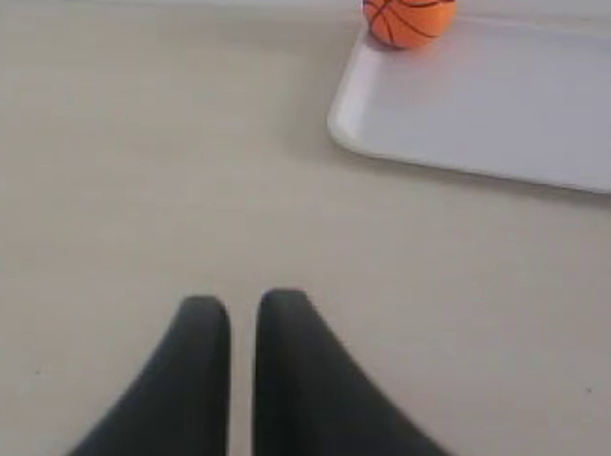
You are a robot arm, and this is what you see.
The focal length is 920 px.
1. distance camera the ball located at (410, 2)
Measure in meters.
I'd say 0.592 meters.
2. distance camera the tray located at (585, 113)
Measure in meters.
I'd say 0.564 meters.
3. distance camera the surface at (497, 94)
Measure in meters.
I'd say 0.578 meters.
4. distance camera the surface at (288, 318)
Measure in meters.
I'd say 0.110 meters.
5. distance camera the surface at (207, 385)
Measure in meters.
I'd say 0.091 meters.
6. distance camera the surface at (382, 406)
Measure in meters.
I'd say 0.090 meters.
